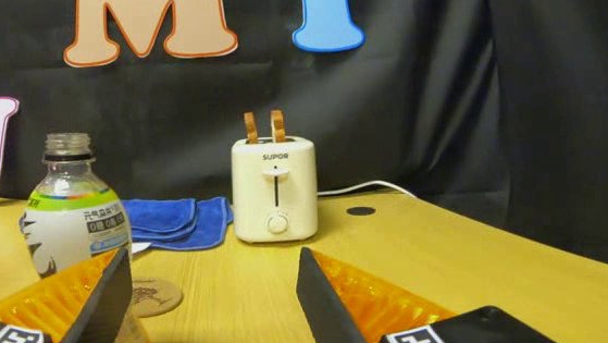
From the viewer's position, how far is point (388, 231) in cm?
58.0

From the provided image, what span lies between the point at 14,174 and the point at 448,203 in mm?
1118

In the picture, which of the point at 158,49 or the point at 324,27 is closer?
the point at 158,49

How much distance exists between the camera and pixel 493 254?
42.7 cm

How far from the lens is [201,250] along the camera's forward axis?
0.508 meters

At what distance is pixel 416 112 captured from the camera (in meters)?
0.839

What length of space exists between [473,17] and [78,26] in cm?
98.2

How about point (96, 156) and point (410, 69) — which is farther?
point (410, 69)

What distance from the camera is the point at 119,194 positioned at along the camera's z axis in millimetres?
714

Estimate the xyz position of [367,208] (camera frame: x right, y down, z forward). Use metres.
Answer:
(0.133, 0.090, 0.721)

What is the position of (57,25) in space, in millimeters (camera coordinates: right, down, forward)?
(-527, -344, 547)

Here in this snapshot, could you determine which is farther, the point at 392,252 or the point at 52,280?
the point at 392,252

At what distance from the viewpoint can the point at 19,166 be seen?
62.3cm

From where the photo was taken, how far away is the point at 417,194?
0.908 meters

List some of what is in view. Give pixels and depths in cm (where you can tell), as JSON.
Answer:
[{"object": "wooden table", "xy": [501, 269]}, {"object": "bottle", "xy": [75, 209], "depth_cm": 14.8}, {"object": "coaster", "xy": [159, 296], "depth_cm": 34.8}, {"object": "toaster", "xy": [273, 187], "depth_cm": 53.0}]

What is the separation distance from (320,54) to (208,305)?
627 millimetres

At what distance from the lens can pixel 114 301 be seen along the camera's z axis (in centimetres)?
11.4

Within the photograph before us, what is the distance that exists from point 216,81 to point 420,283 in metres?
0.581
